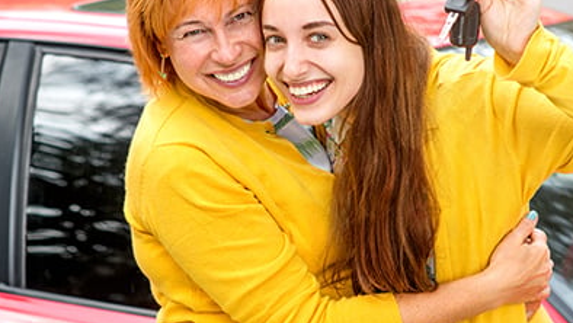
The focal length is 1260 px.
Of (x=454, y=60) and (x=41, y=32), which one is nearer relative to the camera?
(x=454, y=60)

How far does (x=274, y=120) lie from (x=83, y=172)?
0.82 meters

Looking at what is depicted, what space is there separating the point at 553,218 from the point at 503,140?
0.71 metres

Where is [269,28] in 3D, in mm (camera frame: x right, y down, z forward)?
(-27, -211, 1997)

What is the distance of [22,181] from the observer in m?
2.82

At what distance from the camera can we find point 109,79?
2.88m

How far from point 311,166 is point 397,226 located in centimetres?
19

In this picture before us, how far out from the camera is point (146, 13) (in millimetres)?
2061

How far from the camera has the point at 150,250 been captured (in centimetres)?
208

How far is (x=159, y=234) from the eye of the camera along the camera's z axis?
6.61 feet

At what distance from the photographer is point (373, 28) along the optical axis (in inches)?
76.9

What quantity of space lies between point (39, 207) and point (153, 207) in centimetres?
88

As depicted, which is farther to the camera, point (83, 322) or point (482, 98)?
point (83, 322)

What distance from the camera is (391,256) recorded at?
6.50 feet

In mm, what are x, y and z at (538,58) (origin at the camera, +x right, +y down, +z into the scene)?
(376, -153, 1863)

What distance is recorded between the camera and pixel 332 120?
6.86 feet

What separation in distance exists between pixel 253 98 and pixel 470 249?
0.43 m

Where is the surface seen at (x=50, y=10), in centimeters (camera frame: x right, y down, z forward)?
(-57, -36, 305)

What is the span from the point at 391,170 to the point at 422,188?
0.18ft

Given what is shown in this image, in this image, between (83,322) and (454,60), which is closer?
(454,60)

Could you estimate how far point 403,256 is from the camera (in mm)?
1981
